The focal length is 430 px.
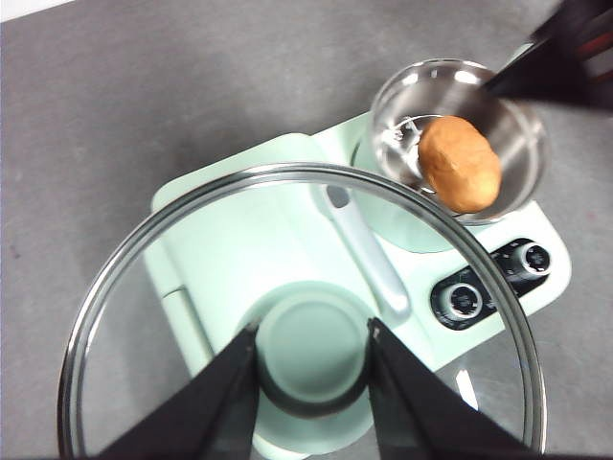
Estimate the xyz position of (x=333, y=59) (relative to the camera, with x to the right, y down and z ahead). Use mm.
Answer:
(25, -217, 555)

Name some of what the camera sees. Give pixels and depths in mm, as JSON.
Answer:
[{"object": "potato", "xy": [459, 163], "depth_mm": 367}, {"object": "lid", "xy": [296, 316], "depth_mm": 106}]

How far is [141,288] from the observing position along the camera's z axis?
442mm

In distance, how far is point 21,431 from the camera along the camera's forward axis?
0.39 m

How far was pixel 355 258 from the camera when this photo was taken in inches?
13.95

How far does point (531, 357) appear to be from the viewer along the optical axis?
0.485 ft

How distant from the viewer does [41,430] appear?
394mm

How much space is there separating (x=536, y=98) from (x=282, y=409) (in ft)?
0.96

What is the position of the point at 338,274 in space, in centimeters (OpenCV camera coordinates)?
(2.2, 3.8, 37.6)

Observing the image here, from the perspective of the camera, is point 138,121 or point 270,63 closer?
point 138,121

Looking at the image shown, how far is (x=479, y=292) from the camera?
0.40 metres

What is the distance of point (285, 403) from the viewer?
0.10 m

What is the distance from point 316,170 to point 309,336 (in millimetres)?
80

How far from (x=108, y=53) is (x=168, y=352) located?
36.0 cm

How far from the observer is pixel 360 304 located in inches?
4.40

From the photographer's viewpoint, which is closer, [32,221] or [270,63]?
[32,221]

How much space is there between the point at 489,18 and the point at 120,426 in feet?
2.18
